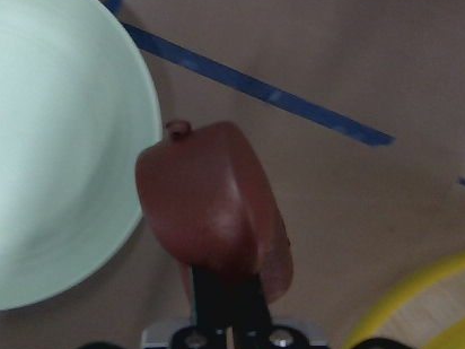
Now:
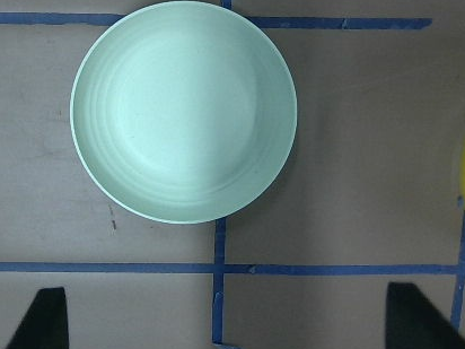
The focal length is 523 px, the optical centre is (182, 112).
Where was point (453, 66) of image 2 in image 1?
[392, 212]
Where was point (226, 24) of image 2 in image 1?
[92, 25]
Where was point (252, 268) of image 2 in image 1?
out of view
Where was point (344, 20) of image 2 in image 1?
[275, 92]
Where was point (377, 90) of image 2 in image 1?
[279, 207]
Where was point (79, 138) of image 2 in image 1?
out of view
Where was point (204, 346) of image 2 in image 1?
out of view
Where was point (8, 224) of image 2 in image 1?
out of view
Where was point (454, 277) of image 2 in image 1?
out of view
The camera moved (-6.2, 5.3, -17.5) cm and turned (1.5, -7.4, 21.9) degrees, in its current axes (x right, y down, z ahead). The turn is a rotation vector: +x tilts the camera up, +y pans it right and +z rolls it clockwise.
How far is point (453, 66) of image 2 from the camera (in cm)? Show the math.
In image 1: (392, 212)
Lens distortion: small
Corrected for the turn = (392, 212) rotated by (-1.5, 7.4, -21.9) degrees = (502, 128)
Parallax in y = 128 − 66 = 62 px
Pixels from centre = 128 − 112 = 16 px
Depth = (focal length × move down − pixels from centre × move ahead) ÷ parallax = (523 × 5.3 − 16 × (-17.5)) ÷ 62 = (2771.9 − (-280)) ÷ 62 = 3051.9 ÷ 62 = 49.2 cm
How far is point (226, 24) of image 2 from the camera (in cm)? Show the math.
In image 1: (92, 25)
Lens distortion: small
Corrected for the turn = (92, 25) rotated by (-1.5, 7.4, -21.9) degrees = (136, 66)
Parallax in x = 136 − 226 = -90 px
Pixels from centre = 136 − 182 = -46 px
Depth = (focal length × move right − pixels from centre × move ahead) ÷ parallax = (523 × (-6.2) − (-46) × (-17.5)) ÷ (-90) = (-3242.6 − 805) ÷ (-90) = -4047.6 ÷ (-90) = 45.0 cm
